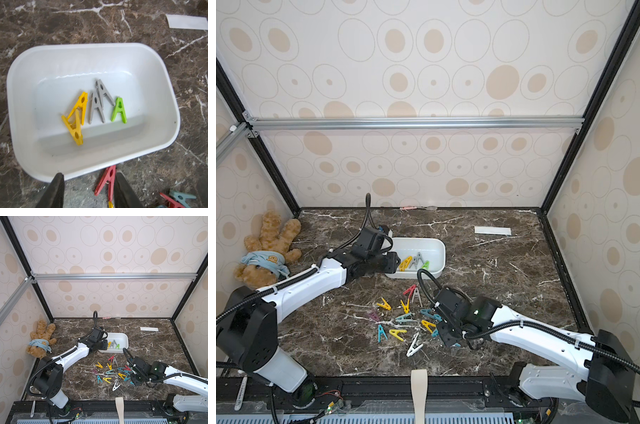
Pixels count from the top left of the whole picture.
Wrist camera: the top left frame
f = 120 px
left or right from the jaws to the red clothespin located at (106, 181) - right
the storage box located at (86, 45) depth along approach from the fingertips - 140 mm
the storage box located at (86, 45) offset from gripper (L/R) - 4 mm left
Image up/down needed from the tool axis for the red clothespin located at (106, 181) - down
